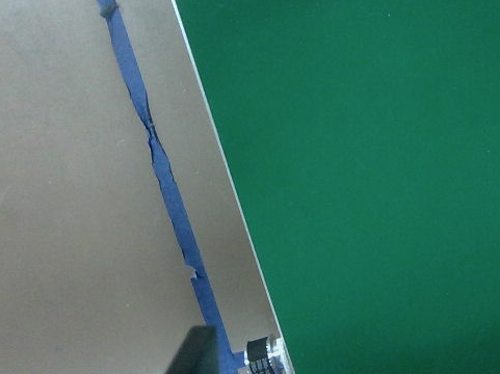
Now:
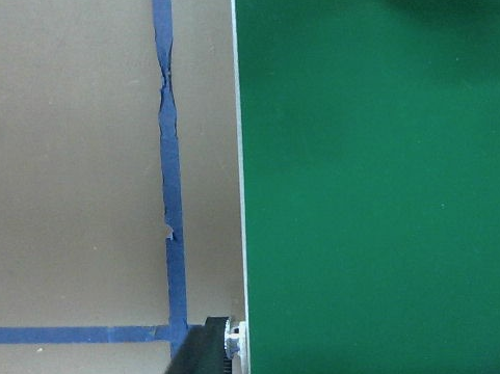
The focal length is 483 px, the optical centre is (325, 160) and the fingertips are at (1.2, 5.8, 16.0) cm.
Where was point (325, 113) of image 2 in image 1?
[298, 122]
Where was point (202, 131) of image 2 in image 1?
[196, 170]
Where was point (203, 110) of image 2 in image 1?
[192, 150]
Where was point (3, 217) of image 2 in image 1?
[36, 299]
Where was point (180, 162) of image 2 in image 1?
[184, 204]
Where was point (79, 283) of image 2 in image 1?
[122, 341]
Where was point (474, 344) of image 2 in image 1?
[494, 303]
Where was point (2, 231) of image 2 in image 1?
[39, 312]
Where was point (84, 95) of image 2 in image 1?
[80, 165]
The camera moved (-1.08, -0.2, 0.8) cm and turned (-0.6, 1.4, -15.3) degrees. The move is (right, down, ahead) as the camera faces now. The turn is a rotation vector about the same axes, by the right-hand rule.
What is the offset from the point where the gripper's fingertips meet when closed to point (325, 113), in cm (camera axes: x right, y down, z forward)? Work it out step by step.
In image 1: (298, 122)
Lens distortion: small
With the camera's turn undone = (298, 122) rotated by (0.6, -1.4, 15.3) degrees = (298, 110)
Parallax in x = 298 − 325 = -27 px
Pixels from centre = 298 − 325 = -27 px
Depth = (focal length × move right − pixels from centre × move ahead) ÷ parallax = (483 × (-1.08) − (-27) × 0.8) ÷ (-27) = (-521.64 − (-21.6)) ÷ (-27) = -500.04 ÷ (-27) = 18.5 cm
Right of the camera = (x − centre x) × depth ÷ focal length = (325 − 325) × 18.5 ÷ 483 = 0.0 cm
Down from the camera = (y − centre y) × depth ÷ focal length = (113 − 160) × 18.5 ÷ 483 = -1.8 cm
From the fingertips = (right, down, depth) − fingertips = (0.0, -1.8, 18.5) − (1.2, 5.8, 16.0) = (-1.2, -7.6, 2.5) cm
If I closed now, would that point be between the fingertips? no
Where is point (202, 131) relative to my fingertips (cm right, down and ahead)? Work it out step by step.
In image 1: (196, 170)
Lens distortion: small
With the camera's turn undone = (196, 170) rotated by (0.6, -1.4, 15.3) degrees = (186, 129)
Parallax in x = 186 − 202 = -16 px
Pixels from centre = 186 − 325 = -139 px
Depth = (focal length × move right − pixels from centre × move ahead) ÷ parallax = (483 × (-1.08) − (-139) × 0.8) ÷ (-16) = (-521.64 − (-111.2)) ÷ (-16) = -410.44 ÷ (-16) = 25.7 cm
Right of the camera = (x − centre x) × depth ÷ focal length = (202 − 325) × 25.7 ÷ 483 = -6.5 cm
Down from the camera = (y − centre y) × depth ÷ focal length = (131 − 160) × 25.7 ÷ 483 = -1.5 cm
From the fingertips = (right, down, depth) − fingertips = (-6.5, -1.5, 25.7) − (1.2, 5.8, 16.0) = (-7.7, -7.3, 9.7) cm
If I closed now, would that point be between the fingertips? no
